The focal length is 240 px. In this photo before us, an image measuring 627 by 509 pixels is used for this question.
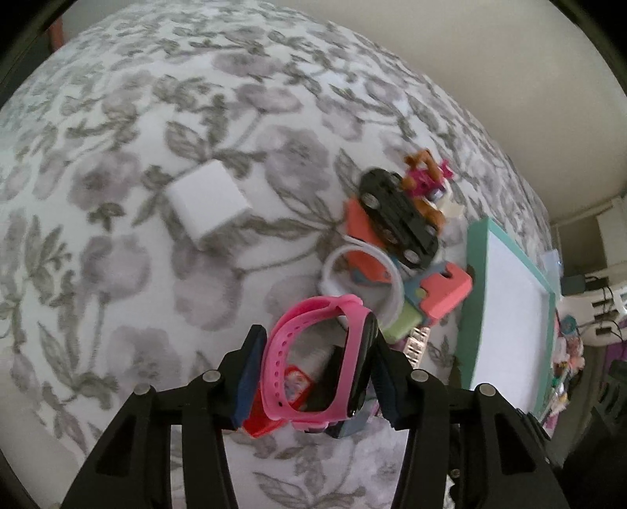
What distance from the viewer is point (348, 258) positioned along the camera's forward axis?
0.555 feet

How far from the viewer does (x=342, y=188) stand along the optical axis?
19.0cm

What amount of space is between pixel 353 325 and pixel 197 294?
0.100 metres

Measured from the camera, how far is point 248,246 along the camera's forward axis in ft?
0.514

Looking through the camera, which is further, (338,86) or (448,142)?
(448,142)

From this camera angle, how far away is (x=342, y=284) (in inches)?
6.80

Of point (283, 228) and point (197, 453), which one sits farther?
point (283, 228)

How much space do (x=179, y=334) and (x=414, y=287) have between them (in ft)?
0.554

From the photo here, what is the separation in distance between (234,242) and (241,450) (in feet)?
0.475

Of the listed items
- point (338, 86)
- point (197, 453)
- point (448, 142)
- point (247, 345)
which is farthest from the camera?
point (448, 142)

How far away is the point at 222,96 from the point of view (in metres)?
0.172

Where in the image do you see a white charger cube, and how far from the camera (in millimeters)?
(210,204), 128 millimeters

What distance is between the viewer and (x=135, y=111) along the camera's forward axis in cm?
14.1

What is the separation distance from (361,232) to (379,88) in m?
0.216

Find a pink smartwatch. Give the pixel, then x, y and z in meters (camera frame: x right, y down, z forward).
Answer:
[314, 352], at (0.001, 0.057, 0.157)

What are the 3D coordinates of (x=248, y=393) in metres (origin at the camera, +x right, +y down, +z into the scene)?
(-0.024, 0.047, 0.080)

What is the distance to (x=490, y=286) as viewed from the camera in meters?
0.230

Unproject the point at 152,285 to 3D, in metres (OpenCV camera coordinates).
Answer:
(-0.103, 0.011, 0.131)

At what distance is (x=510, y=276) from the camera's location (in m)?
0.252
